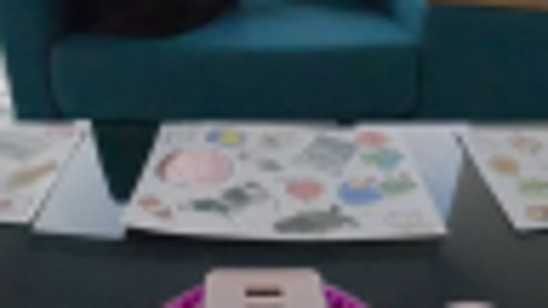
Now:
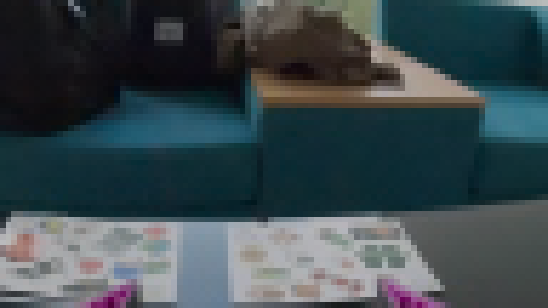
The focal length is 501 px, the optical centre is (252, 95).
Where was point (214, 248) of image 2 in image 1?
[454, 158]
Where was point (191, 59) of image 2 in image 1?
out of view
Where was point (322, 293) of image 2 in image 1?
out of view
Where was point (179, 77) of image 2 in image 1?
out of view
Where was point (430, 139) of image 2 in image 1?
out of view
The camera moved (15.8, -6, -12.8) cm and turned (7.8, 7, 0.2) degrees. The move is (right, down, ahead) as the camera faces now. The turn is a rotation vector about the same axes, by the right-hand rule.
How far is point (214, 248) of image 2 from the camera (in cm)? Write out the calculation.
Match in image 1: (454, 158)
Lens distortion: too large to triangulate
Estimated depth ≈ 51.6 cm
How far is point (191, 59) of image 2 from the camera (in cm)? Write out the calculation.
Match in image 1: out of view, so can't triangulate
Estimated depth ≈ 123.3 cm
